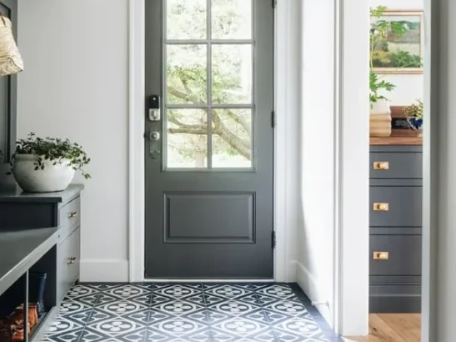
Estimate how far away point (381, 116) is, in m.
3.424
